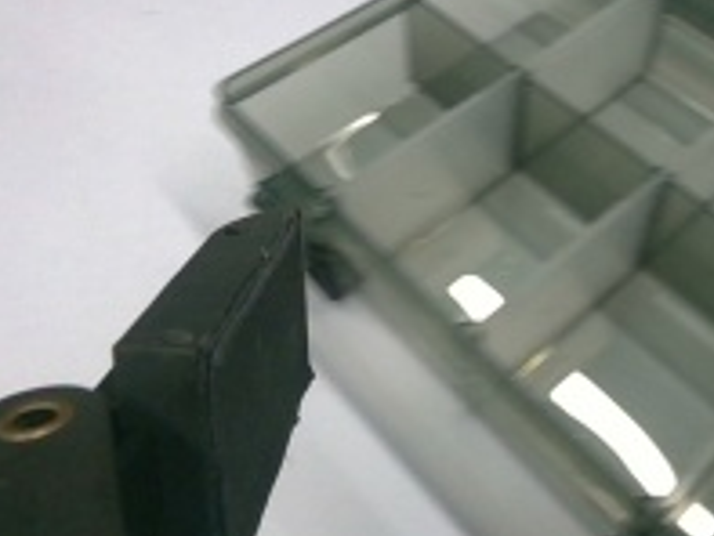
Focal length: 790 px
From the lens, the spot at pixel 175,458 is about seven centimetres away.
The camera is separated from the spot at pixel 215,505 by seven centimetres.
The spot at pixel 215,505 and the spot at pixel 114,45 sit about twenty-five centimetres from each other.
